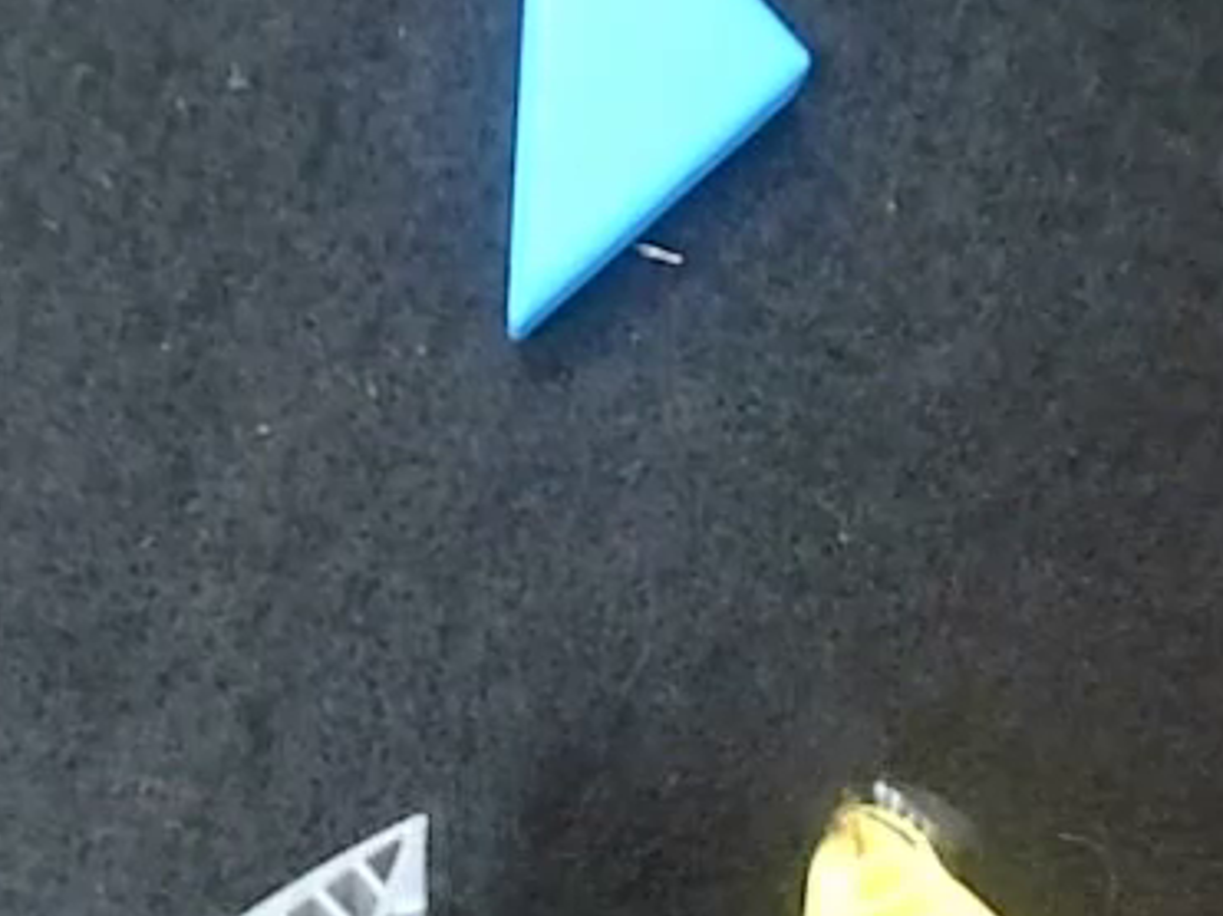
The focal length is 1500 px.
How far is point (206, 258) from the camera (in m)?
0.139
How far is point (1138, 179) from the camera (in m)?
0.136
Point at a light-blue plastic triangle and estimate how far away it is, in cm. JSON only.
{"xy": [627, 80], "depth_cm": 13.1}
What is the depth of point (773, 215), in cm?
13.7
